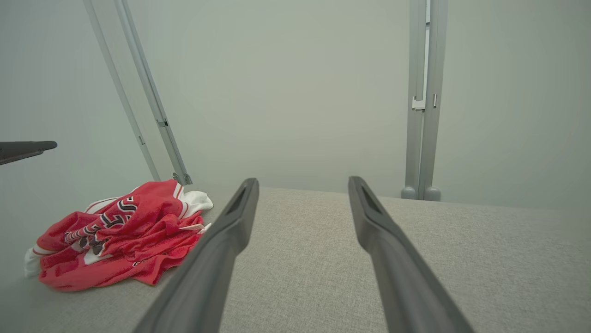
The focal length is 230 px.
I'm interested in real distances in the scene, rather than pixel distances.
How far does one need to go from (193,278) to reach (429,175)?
0.715m

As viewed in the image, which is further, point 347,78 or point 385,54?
point 347,78

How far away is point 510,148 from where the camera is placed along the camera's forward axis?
54.0 cm

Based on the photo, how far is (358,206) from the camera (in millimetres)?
94

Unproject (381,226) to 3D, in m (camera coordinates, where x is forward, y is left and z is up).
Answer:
(0.081, -0.031, -0.022)

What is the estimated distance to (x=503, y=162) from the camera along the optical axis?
0.558 m

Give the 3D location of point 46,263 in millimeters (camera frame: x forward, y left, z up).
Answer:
(338, 394, -155)

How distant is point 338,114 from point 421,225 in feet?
1.409

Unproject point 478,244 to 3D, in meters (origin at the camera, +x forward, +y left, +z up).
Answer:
(0.281, -0.231, -0.100)

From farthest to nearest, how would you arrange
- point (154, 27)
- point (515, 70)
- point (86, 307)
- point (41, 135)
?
point (154, 27)
point (41, 135)
point (515, 70)
point (86, 307)

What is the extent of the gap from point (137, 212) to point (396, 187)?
65.3 cm

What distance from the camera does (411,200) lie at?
417 mm

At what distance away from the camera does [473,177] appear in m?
0.601

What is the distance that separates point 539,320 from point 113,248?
19.66 inches

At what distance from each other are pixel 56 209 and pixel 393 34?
108.2 centimetres

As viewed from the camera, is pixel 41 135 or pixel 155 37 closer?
pixel 41 135

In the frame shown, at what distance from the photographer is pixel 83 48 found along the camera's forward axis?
73.2cm

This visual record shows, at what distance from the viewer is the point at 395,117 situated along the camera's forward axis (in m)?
0.622

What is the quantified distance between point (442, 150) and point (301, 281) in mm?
548

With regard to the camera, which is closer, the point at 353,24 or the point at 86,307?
the point at 86,307

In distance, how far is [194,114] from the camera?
36.68 inches

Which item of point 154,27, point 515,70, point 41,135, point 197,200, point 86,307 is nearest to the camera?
point 86,307

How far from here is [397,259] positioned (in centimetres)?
7.0
